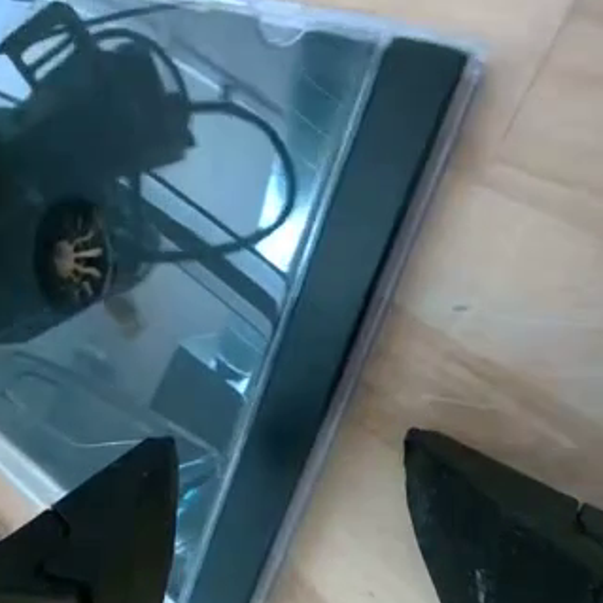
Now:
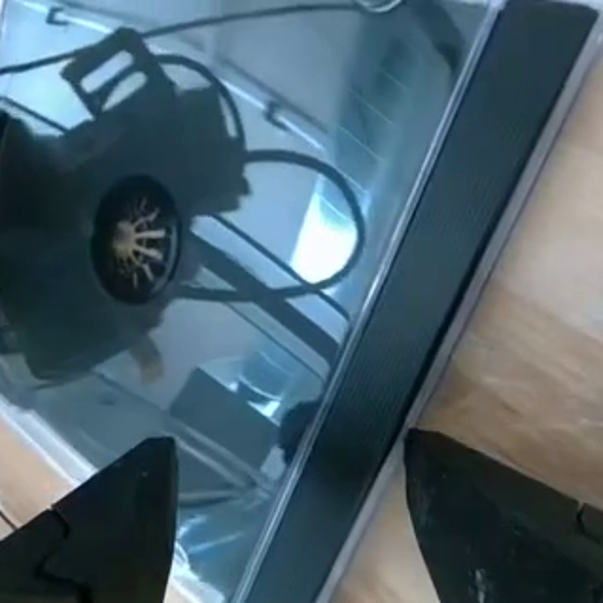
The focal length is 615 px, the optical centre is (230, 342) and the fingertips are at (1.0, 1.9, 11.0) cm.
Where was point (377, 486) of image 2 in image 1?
[310, 466]
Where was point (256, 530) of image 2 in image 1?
[202, 515]
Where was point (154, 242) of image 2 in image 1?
[91, 261]
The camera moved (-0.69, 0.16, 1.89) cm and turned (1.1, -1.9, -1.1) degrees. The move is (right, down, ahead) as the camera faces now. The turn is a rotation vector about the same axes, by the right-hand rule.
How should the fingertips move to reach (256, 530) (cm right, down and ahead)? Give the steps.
Match in image 1: (202, 515)
Lens distortion: small
With the camera's turn undone = (202, 515) rotated by (-1.1, 1.9, 1.1) degrees = (219, 527)
Parallax in x = 219 - 256 = -37 px
Pixels from centre = 219 - 230 = -11 px
Depth = (focal length * move right - pixels from centre * move ahead) / parallax = (615 * (-0.69) - (-11) * 1.89) / (-37) = (-424.35 - (-20.79)) / (-37) = -403.56 / (-37) = 10.9 cm
Right of the camera = (x - centre x) * depth / focal length = (256 - 230) * 10.9 / 615 = 0.5 cm
Down from the camera = (y - centre y) * depth / focal length = (530 - 342) * 10.9 / 615 = 3.3 cm
Offset = (right, down, depth) - fingertips = (0.5, 3.3, 10.9) - (1.0, 1.9, 11.0) = (-0.5, 1.4, -0.1) cm
Would the fingertips close on that exact spot? maybe
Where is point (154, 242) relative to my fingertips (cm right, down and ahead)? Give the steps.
Match in image 1: (91, 261)
Lens distortion: too large to triangulate
Estimated depth: about 13.6 cm
Right of the camera = (x - centre x) * depth / focal length = (154 - 230) * 13.6 / 615 = -1.7 cm
Down from the camera = (y - centre y) * depth / focal length = (242 - 342) * 13.6 / 615 = -2.2 cm
Offset = (right, down, depth) - fingertips = (-1.7, -2.2, 13.6) - (1.0, 1.9, 11.0) = (-2.7, -4.1, 2.6) cm
Would the fingertips close on that exact spot? no
